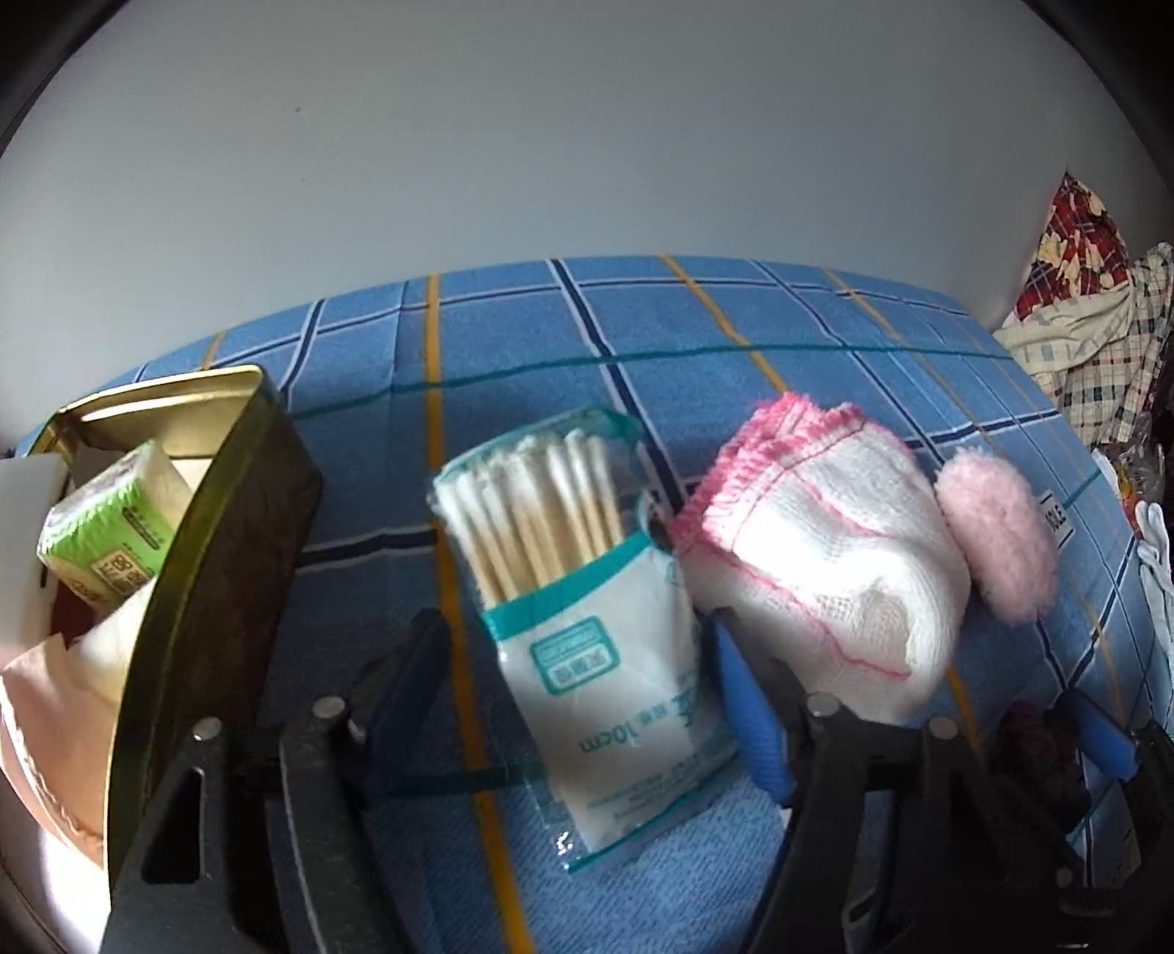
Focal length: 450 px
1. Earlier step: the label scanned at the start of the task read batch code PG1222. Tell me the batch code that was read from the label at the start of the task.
The batch code was PG1222.
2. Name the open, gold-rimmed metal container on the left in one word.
Tin
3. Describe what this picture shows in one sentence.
A two-jawed gripper reaches over a blue checked cloth holding a packet of cotton swabs, a white and pink bundle of fabric, a fluffy pink item and an open metal tin with things inside.
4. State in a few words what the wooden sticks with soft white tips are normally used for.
Cleaning ears or dabbing
5. Need depth of the gold tin @ (221, 514) from the camera. No need to be exact. Reply in plain English.
Its depth is about 92 millimetres.
